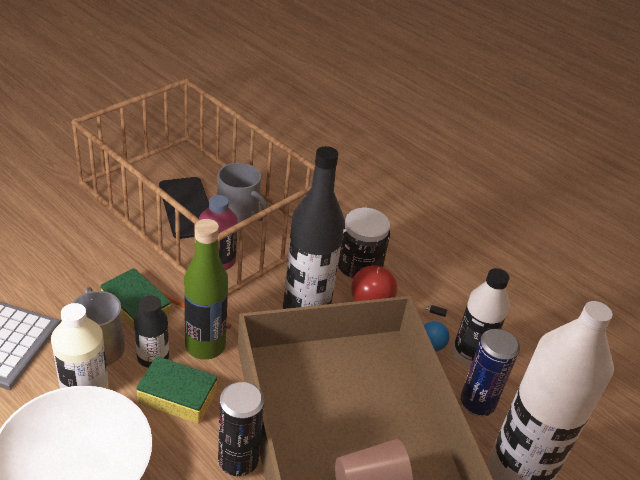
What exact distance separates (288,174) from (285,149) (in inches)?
1.93

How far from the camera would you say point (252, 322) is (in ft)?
3.656

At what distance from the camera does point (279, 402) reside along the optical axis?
42.63 inches

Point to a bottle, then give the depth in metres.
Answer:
(151,331), 1.058 metres

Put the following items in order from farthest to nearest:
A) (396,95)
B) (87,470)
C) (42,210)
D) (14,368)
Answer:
1. (396,95)
2. (42,210)
3. (14,368)
4. (87,470)

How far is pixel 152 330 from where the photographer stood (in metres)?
1.058

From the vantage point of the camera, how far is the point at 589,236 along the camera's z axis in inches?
56.82

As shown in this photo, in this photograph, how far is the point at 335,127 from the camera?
163.2 cm

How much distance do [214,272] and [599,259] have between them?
74.1cm

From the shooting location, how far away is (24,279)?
1212 mm

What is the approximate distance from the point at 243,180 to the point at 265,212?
225 millimetres

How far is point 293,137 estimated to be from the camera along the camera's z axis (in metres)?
1.588

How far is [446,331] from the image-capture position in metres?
1.167

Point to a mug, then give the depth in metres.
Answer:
(244, 196), 1.324 metres

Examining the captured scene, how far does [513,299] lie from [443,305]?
0.125 metres

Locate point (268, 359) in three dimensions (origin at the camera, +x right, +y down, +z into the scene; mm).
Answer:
(-76, 176, 1139)

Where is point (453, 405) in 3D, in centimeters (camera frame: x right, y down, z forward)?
(17.7, 22.0, 102.7)

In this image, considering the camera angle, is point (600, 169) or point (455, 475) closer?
point (455, 475)

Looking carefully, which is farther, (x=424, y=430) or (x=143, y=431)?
(x=424, y=430)
